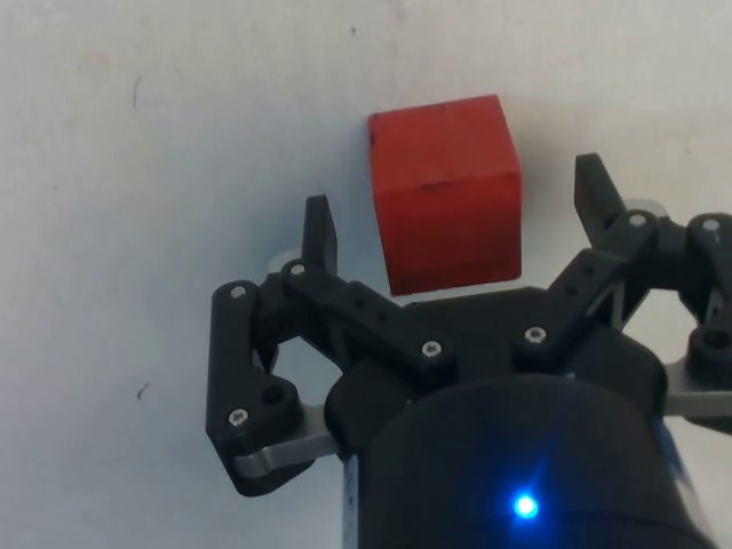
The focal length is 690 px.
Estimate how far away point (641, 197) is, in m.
0.293
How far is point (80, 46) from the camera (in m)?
0.241
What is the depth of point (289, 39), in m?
0.242
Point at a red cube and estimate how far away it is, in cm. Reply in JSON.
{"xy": [446, 168], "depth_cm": 23.0}
